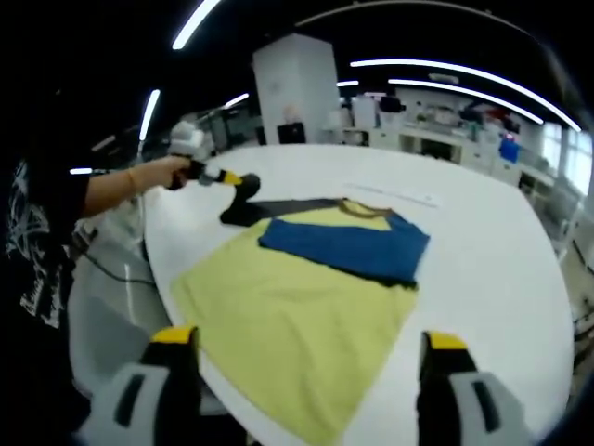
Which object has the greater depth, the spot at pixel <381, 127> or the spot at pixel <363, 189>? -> The spot at pixel <381, 127>
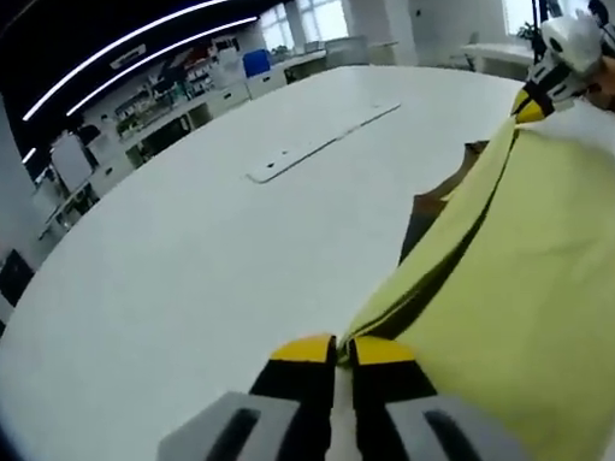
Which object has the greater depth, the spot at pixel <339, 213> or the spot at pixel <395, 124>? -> The spot at pixel <395, 124>
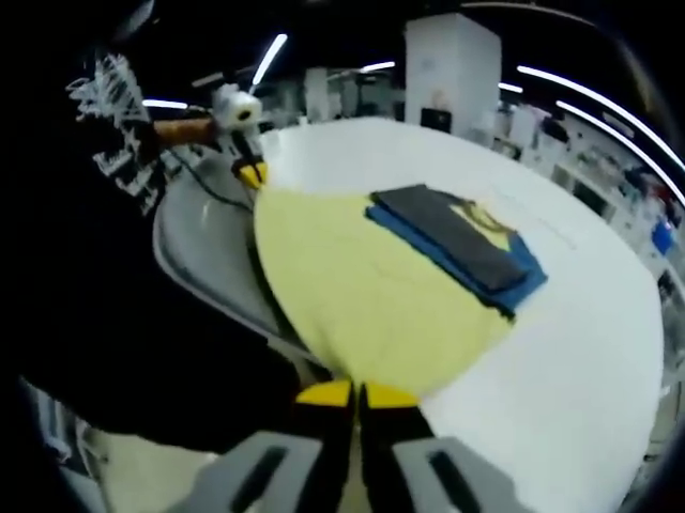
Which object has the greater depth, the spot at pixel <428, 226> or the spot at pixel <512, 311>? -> The spot at pixel <428, 226>
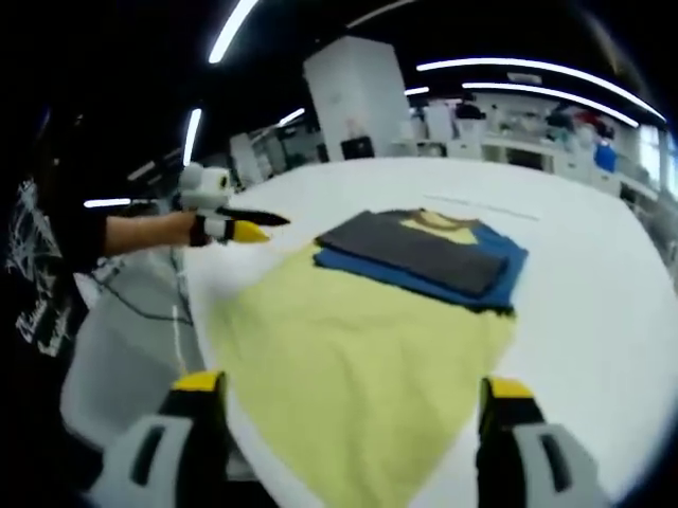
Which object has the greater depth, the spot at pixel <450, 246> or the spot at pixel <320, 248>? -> The spot at pixel <320, 248>
